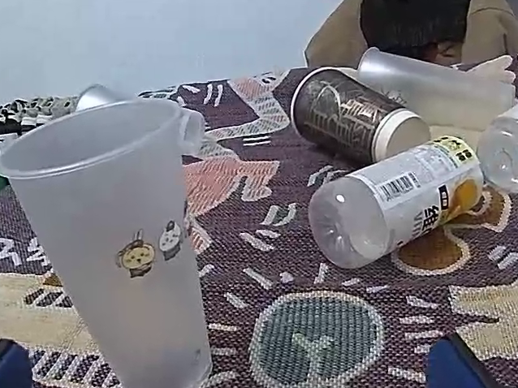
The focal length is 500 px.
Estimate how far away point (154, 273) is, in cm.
22.0
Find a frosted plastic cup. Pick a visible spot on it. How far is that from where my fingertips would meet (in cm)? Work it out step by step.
Where the fingertips would meet: at (231, 334), depth ≈ 12.9 cm
Frosted plastic cup: at (97, 179), depth ≈ 18.9 cm
Ahead = object depth − fingertip depth = 18.9 − 12.9 = 6.0 cm
Right of the fingertips ≈ -5.1 cm
Down from the fingertips ≈ -4.3 cm
Straight-line distance = √(ahead² + right² + down²) = √(6.0² + (-5.1)² + (-4.3)²) = 9.0 cm
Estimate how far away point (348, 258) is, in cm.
33.6
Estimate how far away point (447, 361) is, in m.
0.102
